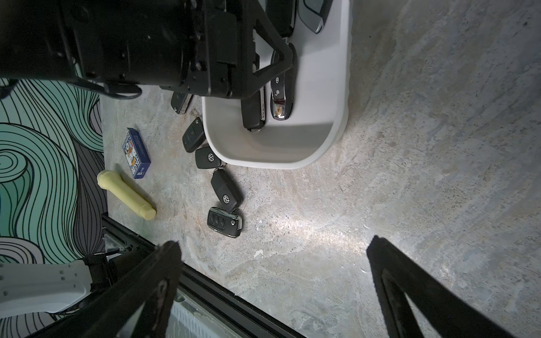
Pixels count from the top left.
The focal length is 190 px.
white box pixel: x=343, y=88
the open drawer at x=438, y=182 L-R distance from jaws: no open drawer in this image
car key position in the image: x=279, y=96
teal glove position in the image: not in view
